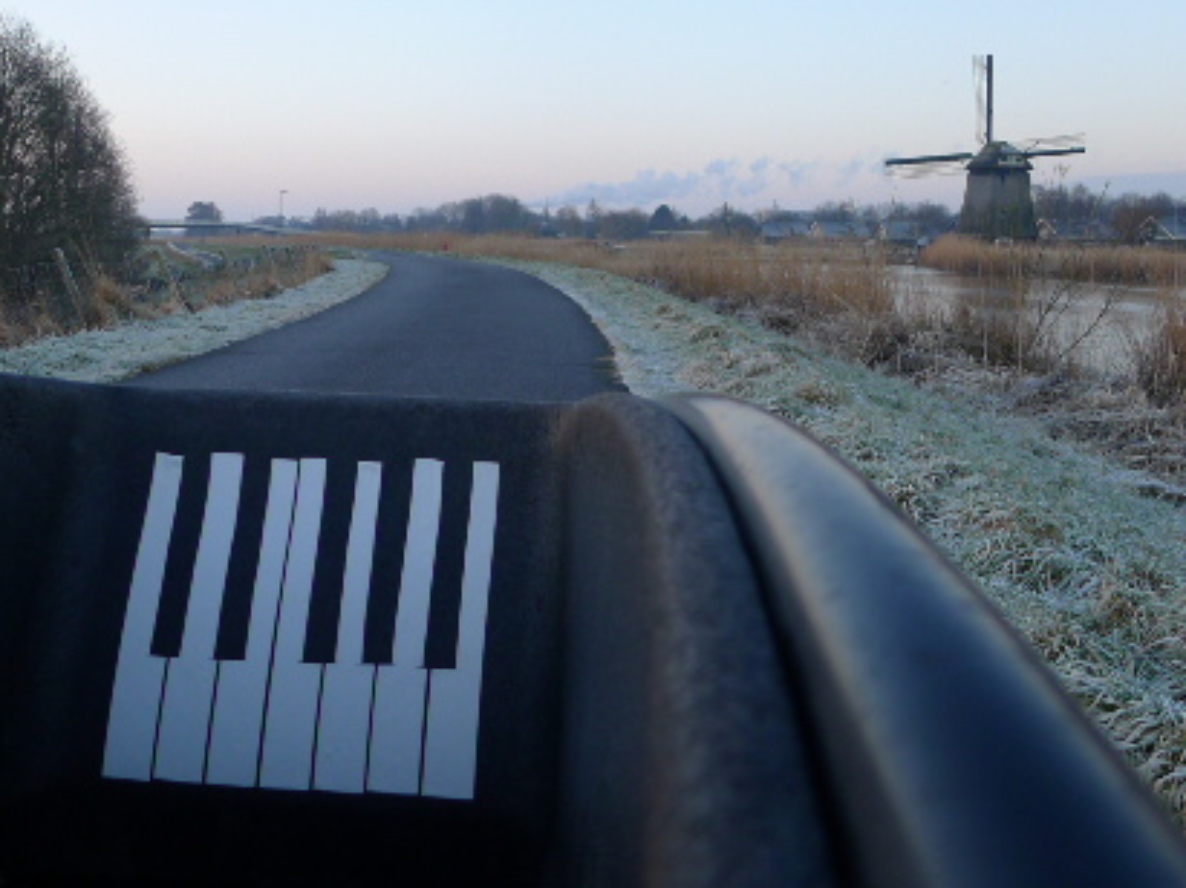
How far is the piano key decal from me, looking through this camera, in cm? Roughly is fine. Spell it out. Fifty-four centimetres.
How far do you reckon the piano key decal at pixel (x=278, y=658) is from point (x=408, y=632), in cm? Roughly is fine. Spell it out. Five centimetres.
Next, the distance between point (x=310, y=606) and point (x=238, y=555). Measure in cm. Roughly is fine. Spell it out. Four centimetres.
From this vantage point, how far off is point (x=310, y=606), in cm? Roughly is fine. Spell it out. Fifty-five centimetres.
How far away from the viewer does point (x=163, y=566) sit, in cm? Roughly is fine. Spell it out. Fifty-six centimetres.
what depth is point (x=238, y=555) at
Measure in cm. Roughly is fine. Spell it out. Fifty-five centimetres.
I'd like the distance from the camera to point (x=408, y=632). Measure in cm. Roughly is fine. Spell it out. Fifty-four centimetres.
